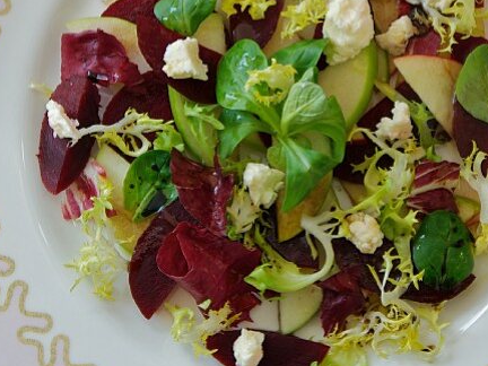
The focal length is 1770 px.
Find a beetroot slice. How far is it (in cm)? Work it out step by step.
Location: (273, 354)
Edge pixels: (209, 346), (323, 357)
Size in pixels = sqrt((323 - 209)^2 + (357 - 346)^2) = 115 px
True size ≈ 3.9 cm
Depth = focal length * true size / size in pixels = 1770 * 3.9 / 115 = 60.0 cm
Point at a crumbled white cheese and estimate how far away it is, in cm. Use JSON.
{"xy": [347, 23], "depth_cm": 60.6}
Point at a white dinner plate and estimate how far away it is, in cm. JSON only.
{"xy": [131, 354], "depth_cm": 60.9}
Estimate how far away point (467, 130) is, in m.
0.612
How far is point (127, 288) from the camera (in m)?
0.618
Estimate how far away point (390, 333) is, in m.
0.601
